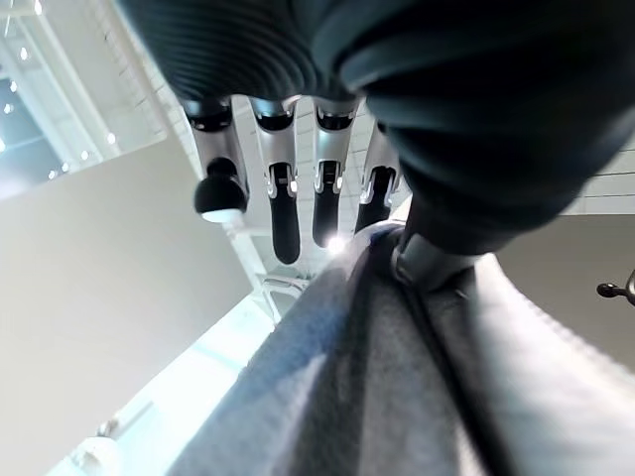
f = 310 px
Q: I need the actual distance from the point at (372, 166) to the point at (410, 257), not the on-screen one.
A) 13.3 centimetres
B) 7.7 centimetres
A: B)
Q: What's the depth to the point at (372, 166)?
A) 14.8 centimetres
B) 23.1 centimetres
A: A)
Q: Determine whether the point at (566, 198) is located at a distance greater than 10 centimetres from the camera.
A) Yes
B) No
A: B)
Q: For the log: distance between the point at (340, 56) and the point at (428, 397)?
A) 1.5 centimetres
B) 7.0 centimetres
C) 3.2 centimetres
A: B)
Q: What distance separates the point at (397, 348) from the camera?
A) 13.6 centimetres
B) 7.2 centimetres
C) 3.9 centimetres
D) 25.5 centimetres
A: B)
